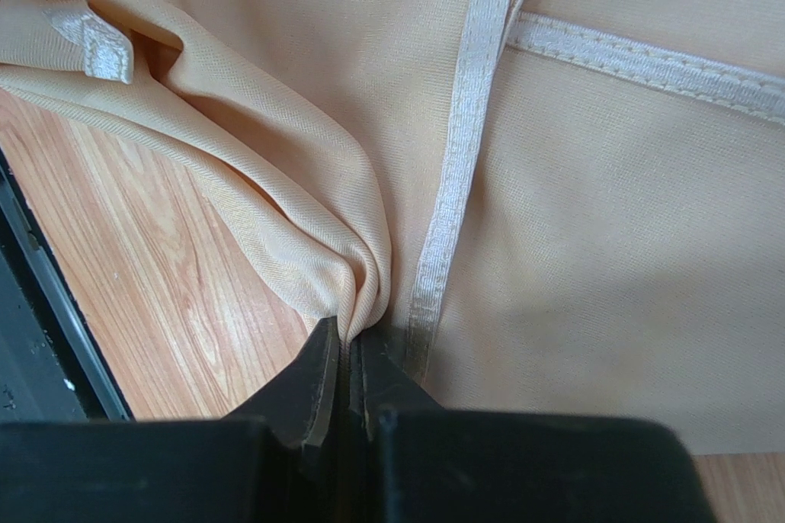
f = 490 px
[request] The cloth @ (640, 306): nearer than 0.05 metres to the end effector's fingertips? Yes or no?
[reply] no
